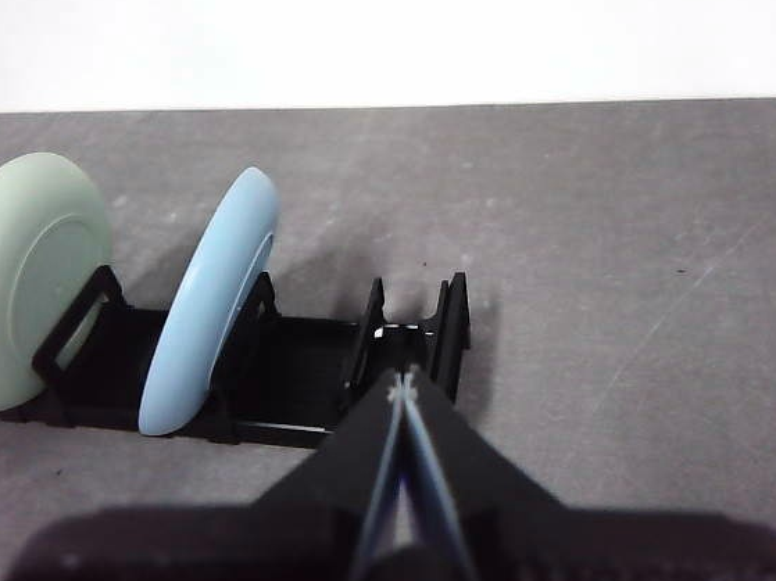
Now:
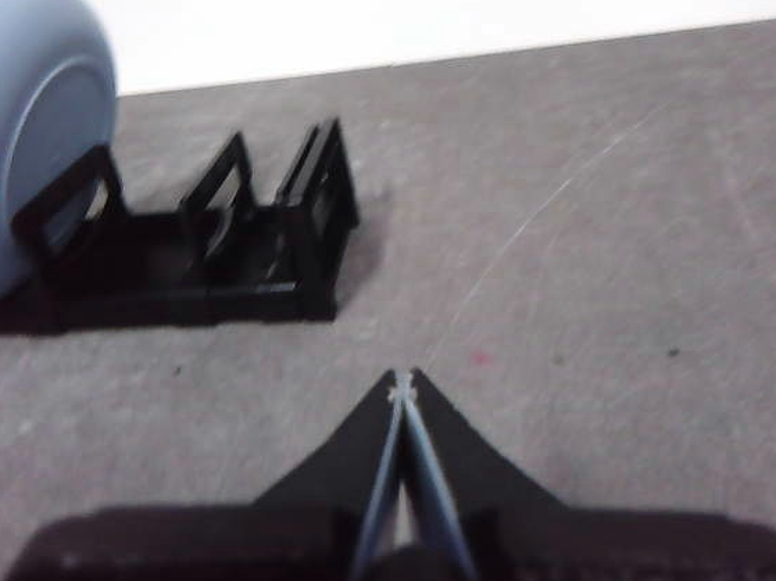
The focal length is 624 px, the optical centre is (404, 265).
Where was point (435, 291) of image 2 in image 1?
[538, 446]
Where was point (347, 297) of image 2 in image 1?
hidden
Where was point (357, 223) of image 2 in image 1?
[469, 346]
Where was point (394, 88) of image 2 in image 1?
[498, 144]
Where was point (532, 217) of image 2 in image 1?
[624, 364]
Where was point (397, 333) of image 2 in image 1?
hidden
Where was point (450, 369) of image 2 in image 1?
hidden
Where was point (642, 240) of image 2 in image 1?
[719, 415]
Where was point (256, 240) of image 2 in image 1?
[386, 360]
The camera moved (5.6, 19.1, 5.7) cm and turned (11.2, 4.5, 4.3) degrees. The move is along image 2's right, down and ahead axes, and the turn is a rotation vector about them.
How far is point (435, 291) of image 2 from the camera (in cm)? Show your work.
Same point in image 1: (538, 446)
Lens distortion: small
With the camera's turn undone = (538, 446) rotated by (-11.2, -4.5, -4.3) degrees = (515, 574)
Disparity in y = 574 - 291 = 283 px
Pixels from centre = 574 - 265 = 309 px
Depth = (focal length * move down - pixels from centre * move ahead) / disparity = (624 * 19.1 - 309 * 5.7) / 283 = (11918.4 - 1761.3) / 283 = 10157.1 / 283 = 35.9 cm
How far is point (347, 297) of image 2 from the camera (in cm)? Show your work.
Same point in image 1: hidden, so can't triangulate
Depth ≈ 36.9 cm
